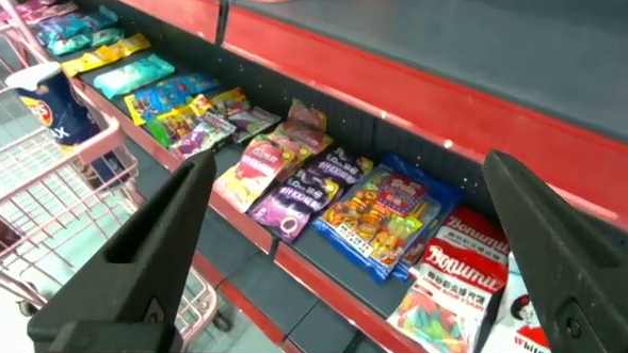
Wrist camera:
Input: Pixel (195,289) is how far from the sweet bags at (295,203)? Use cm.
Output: 60.8
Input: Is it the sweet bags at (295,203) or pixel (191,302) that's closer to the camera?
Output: sweet bags at (295,203)
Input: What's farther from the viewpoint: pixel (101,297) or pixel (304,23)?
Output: pixel (304,23)
